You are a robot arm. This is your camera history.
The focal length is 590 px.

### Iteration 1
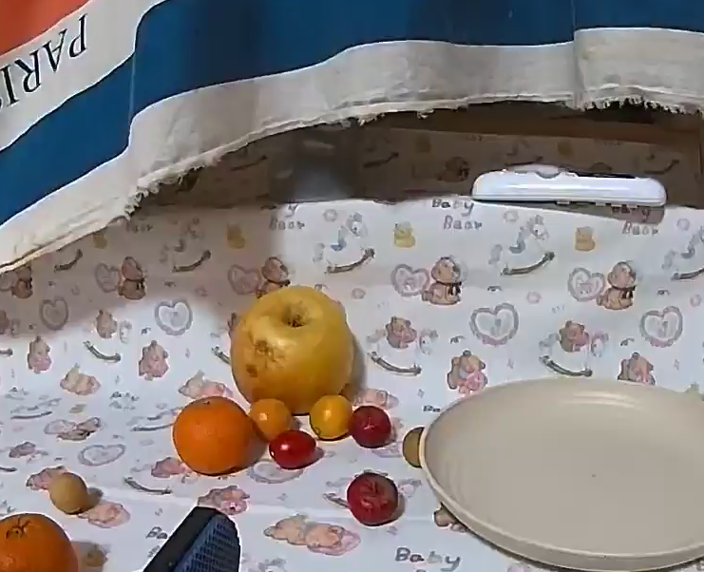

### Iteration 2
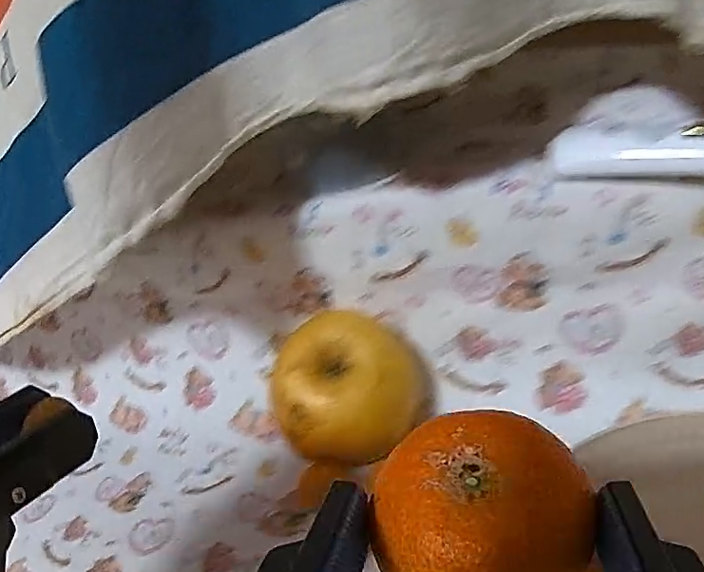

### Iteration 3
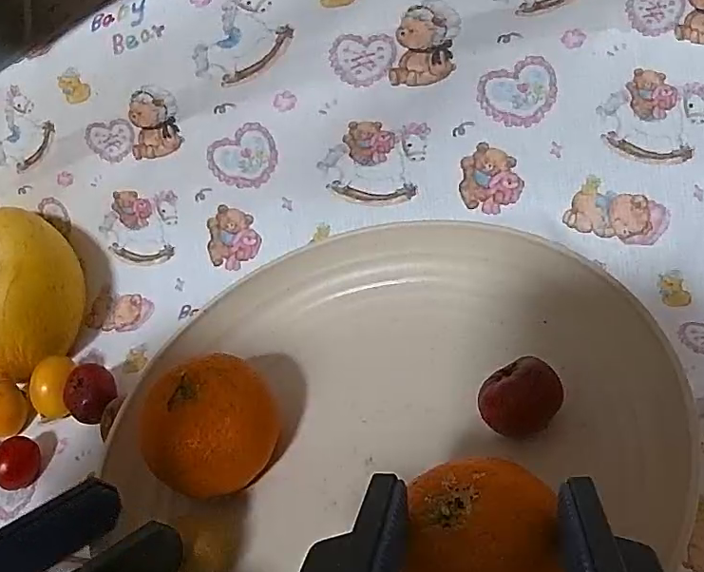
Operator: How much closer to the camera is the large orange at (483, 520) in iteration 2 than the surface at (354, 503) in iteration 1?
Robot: 18.2 cm
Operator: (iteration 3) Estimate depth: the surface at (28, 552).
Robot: 14.2 cm
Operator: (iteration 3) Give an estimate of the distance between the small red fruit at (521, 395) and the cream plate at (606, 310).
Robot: 4.4 cm
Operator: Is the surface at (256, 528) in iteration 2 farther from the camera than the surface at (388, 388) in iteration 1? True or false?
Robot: false
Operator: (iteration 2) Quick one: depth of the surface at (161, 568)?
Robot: 30.9 cm
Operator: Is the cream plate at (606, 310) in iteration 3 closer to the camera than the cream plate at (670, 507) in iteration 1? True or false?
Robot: true
